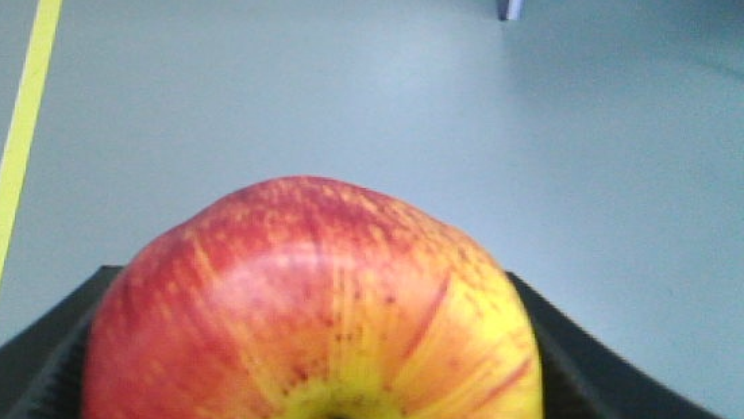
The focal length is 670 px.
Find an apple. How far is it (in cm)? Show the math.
Position in the image: (313, 339)
Edges: (89, 336), (532, 336)
Span in pixels = 532 - 89 = 443 px
Physical span ~ 6.2 cm
Distance = focal length * physical span / span in pixels = 670 * 6.2 / 443 = 9.4 cm
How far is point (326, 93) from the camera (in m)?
1.373
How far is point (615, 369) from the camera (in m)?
0.091
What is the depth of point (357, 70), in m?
1.385
